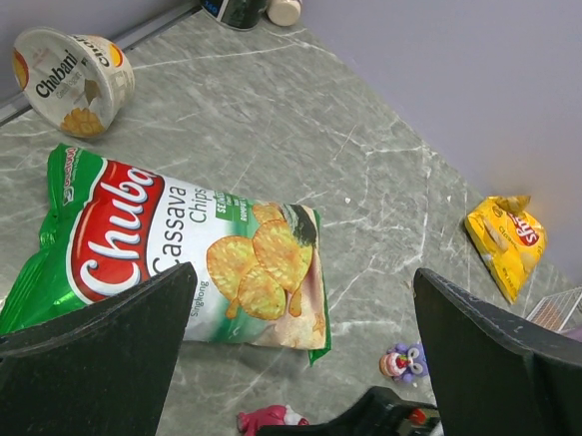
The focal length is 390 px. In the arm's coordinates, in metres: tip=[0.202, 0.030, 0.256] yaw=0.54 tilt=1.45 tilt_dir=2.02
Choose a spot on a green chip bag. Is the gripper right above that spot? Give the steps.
Green chip bag: at (170, 255)
Going straight down, the gripper lands at: (142, 373)
Gap right in the image ~ -0.018 m (measured in the arm's xy plane; from this camera angle, the point appears right of the landing spot)
Gap up in the image ~ 0.068 m
Image right, in the arm's axes = (cos(yaw), sin(yaw)) = (cos(0.54), sin(0.54)) = (0.858, 0.514)
Image up, in the arm's axes = (-sin(yaw), cos(yaw)) = (-0.514, 0.858)
Move = gap right * image right + gap up * image up = -0.018 * (0.858, 0.514) + 0.068 * (-0.514, 0.858) = (-0.050, 0.049) m
Goal = tip + move = (0.202, 0.030) + (-0.050, 0.049) = (0.152, 0.079) m
Distance to move = sqrt((-0.050)**2 + 0.049**2) = 0.070 m
Lined up (within 0.02 m)? 0.070 >= 0.02, so no
